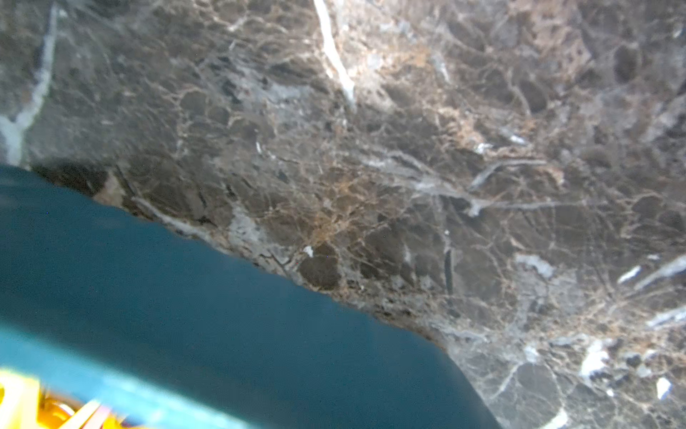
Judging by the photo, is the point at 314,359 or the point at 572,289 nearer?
the point at 314,359

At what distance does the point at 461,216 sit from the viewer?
0.292 ft

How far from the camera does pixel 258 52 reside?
0.082m

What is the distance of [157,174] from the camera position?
9.1 centimetres

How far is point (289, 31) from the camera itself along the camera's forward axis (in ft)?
0.266

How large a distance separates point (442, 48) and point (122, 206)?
0.128 metres

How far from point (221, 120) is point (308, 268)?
6.0 cm

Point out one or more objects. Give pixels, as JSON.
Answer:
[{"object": "box wall", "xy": [223, 316]}]

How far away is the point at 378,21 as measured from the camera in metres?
0.079

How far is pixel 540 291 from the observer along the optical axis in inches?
3.64

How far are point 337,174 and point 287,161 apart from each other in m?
0.019

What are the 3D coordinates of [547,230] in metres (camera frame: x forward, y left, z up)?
(0.089, -0.077, -0.003)

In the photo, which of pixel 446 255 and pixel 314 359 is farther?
pixel 446 255

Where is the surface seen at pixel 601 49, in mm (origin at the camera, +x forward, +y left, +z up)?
(78, -85, 52)

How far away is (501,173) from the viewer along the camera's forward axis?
0.086 m

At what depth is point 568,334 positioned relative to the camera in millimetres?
95

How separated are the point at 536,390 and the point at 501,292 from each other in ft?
0.146
